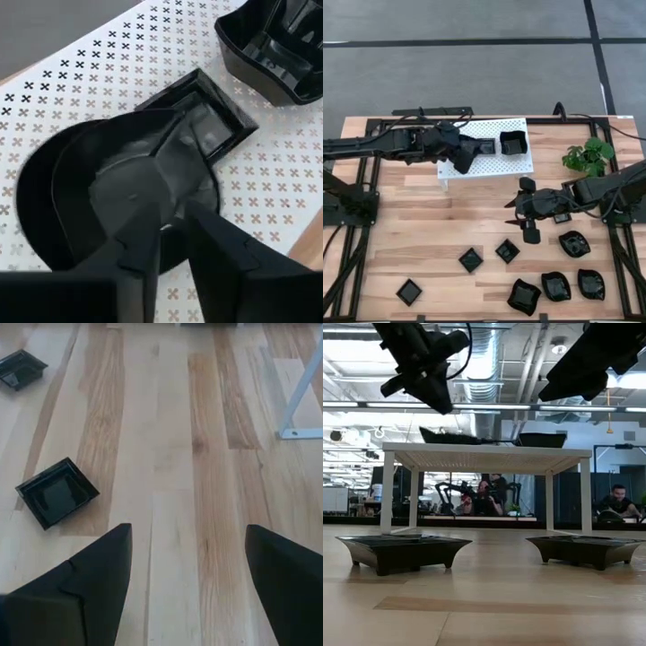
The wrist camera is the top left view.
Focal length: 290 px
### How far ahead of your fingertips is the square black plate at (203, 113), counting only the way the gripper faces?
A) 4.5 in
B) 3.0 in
A

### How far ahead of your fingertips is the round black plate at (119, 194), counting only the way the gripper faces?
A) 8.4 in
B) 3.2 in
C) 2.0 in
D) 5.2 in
C

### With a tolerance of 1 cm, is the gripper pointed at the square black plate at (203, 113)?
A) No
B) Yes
A

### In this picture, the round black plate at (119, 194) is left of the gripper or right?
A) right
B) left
B

